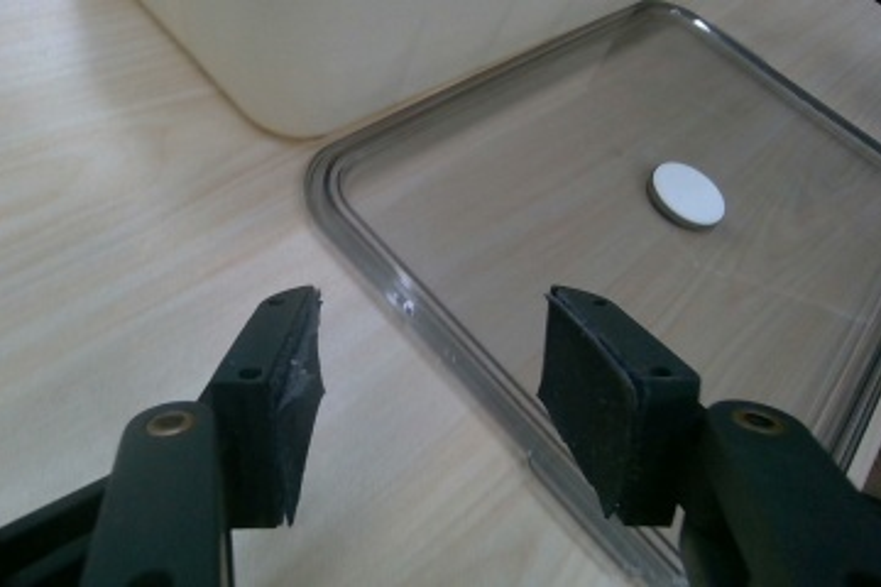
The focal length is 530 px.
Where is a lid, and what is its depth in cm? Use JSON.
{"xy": [483, 201], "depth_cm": 21.4}
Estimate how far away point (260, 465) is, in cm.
7.3
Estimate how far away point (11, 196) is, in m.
0.169
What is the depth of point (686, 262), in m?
0.223
